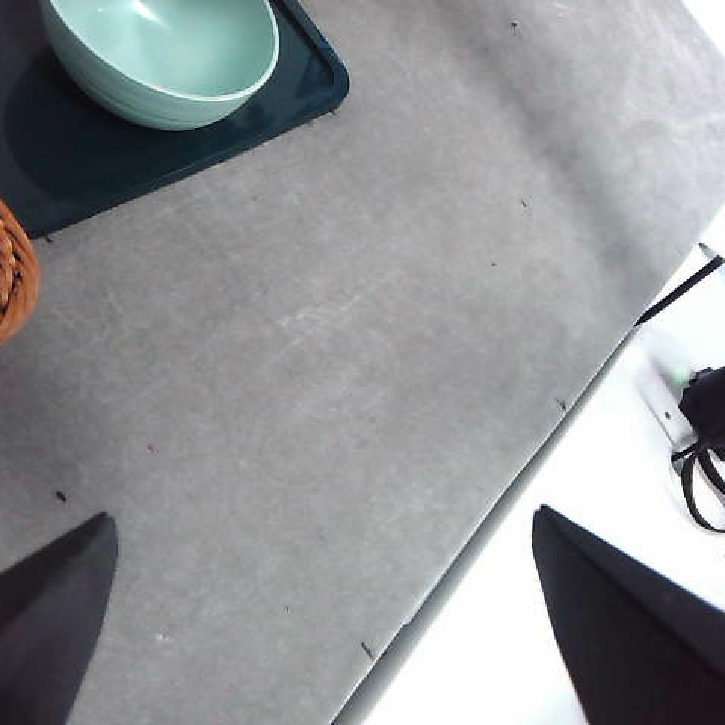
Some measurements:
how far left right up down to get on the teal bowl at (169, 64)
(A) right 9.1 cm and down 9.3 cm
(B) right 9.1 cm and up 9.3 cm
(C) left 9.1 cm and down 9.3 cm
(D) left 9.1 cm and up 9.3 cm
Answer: (D) left 9.1 cm and up 9.3 cm
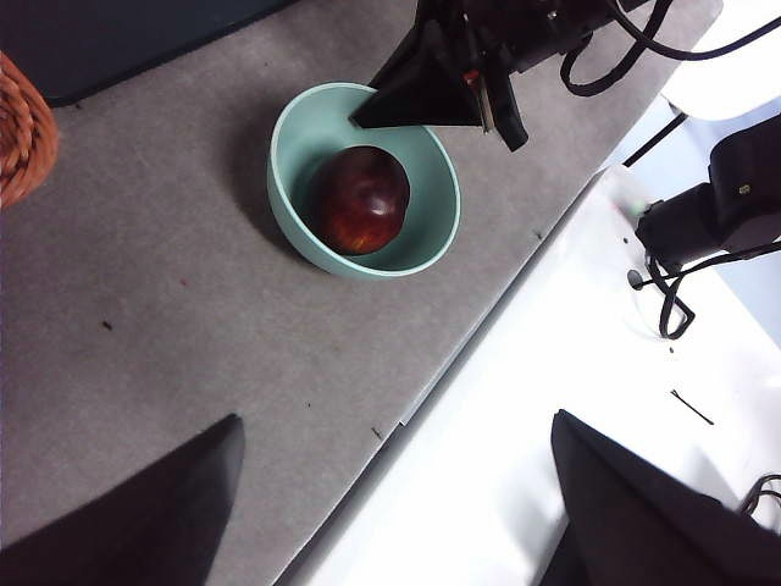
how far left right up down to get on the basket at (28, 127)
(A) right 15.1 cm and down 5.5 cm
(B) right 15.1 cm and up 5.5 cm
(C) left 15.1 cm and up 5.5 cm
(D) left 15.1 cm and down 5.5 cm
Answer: (C) left 15.1 cm and up 5.5 cm
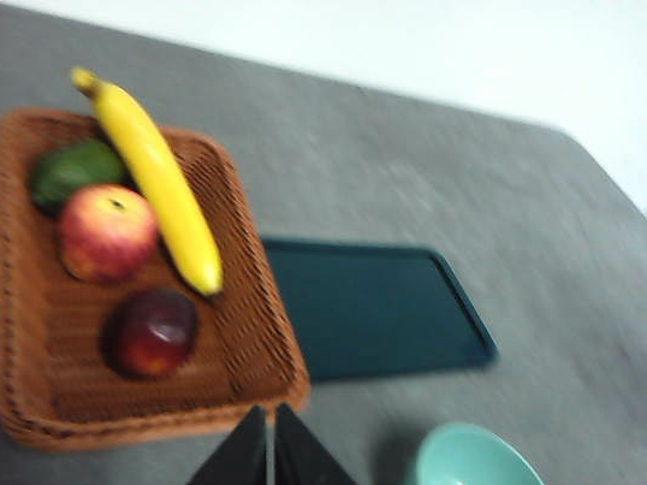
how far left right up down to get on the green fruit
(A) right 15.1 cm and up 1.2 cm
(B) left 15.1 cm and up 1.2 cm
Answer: (B) left 15.1 cm and up 1.2 cm
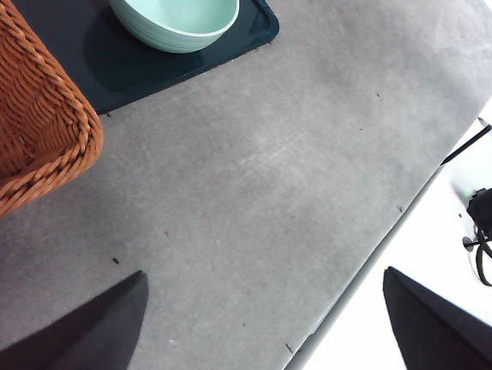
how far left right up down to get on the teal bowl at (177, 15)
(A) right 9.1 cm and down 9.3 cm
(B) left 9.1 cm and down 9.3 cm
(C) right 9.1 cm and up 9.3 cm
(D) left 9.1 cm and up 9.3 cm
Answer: (D) left 9.1 cm and up 9.3 cm
